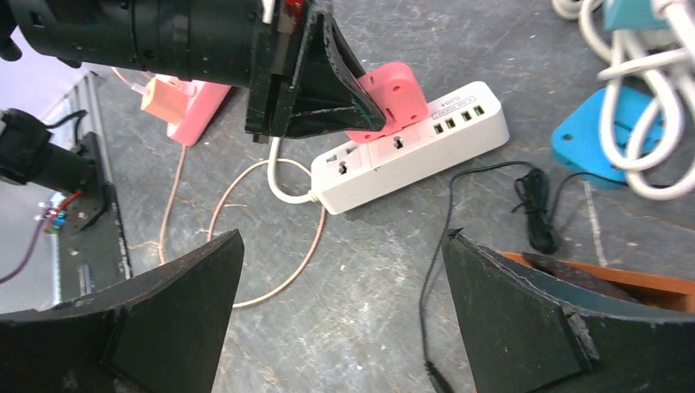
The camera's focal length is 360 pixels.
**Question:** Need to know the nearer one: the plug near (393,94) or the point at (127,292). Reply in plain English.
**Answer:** Of the plug near (393,94) and the point at (127,292), the shallower in depth is the point at (127,292).

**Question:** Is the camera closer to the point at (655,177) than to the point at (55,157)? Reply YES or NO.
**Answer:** YES

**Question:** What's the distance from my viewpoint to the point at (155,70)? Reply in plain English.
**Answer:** From the viewpoint of this photo, the point at (155,70) is 19.0 centimeters away.

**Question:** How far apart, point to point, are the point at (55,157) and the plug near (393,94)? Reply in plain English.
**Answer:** In the real scene, the point at (55,157) and the plug near (393,94) are separated by 51.3 centimeters, point to point.

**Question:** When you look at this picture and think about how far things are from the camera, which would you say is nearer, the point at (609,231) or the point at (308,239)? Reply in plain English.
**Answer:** Comparing the point at (609,231) with the point at (308,239), the nearer to the camera is the point at (609,231).

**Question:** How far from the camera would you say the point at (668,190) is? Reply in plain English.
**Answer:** Relative to the camera, the point at (668,190) sits at a depth of 19.2 centimeters.

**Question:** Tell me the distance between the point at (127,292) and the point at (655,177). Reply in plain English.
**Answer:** The real-world distance between the point at (127,292) and the point at (655,177) is approximately 29.5 centimeters.

